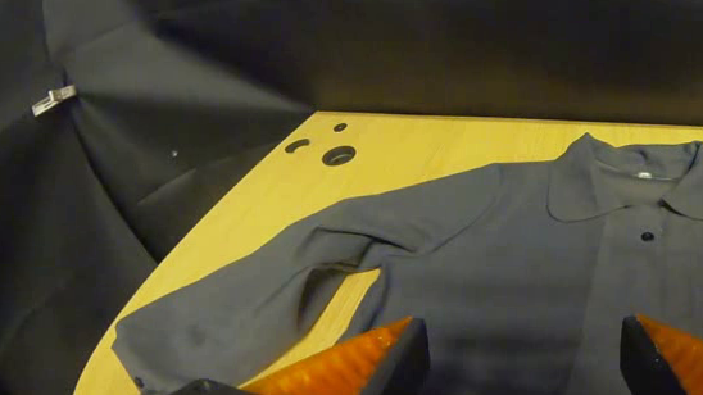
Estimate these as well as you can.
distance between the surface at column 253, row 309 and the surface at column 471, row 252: 23.5 cm.
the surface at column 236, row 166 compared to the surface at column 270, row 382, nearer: The surface at column 270, row 382.
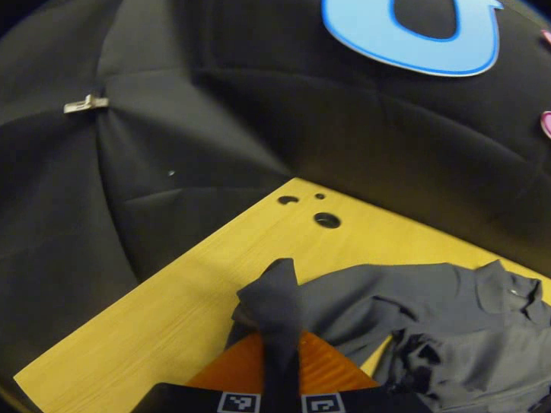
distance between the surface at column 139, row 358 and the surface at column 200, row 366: 7.0 cm.
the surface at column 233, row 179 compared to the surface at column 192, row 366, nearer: The surface at column 192, row 366.
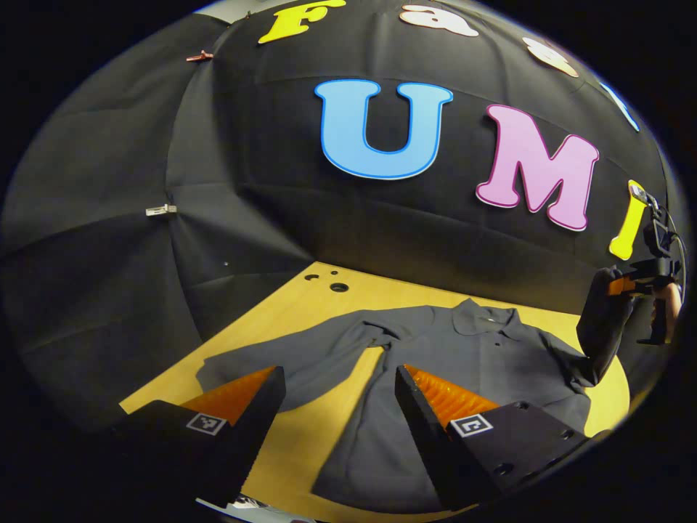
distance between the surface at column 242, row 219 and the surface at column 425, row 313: 63.7 cm.
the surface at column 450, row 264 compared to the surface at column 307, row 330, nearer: The surface at column 307, row 330.
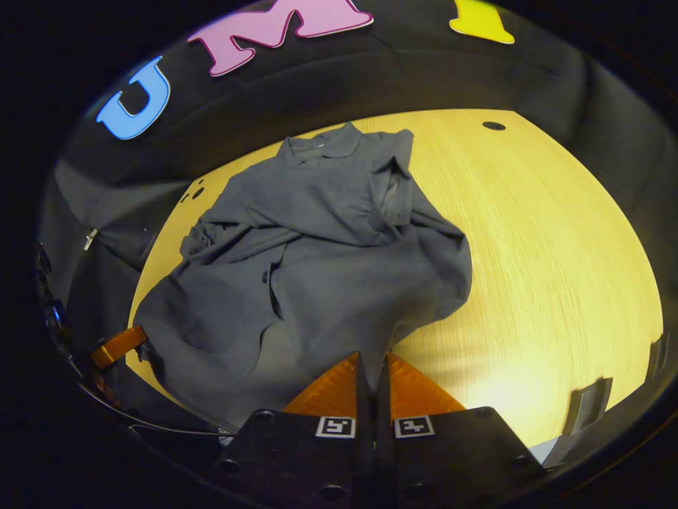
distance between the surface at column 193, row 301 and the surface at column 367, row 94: 61.0 cm.
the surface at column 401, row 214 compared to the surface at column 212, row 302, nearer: The surface at column 401, row 214.
